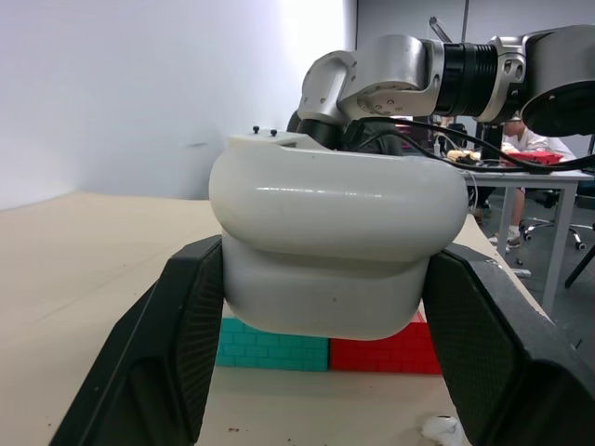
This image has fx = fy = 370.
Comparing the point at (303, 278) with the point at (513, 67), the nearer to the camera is the point at (303, 278).
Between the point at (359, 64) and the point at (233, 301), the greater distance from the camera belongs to the point at (359, 64).
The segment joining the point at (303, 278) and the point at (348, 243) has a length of 1.5 cm.
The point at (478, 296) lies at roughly 6.7 cm from the camera.
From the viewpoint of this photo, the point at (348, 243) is 7.6 cm away.
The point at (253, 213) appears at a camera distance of 7.5 cm.
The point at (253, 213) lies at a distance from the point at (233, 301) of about 2.7 cm.
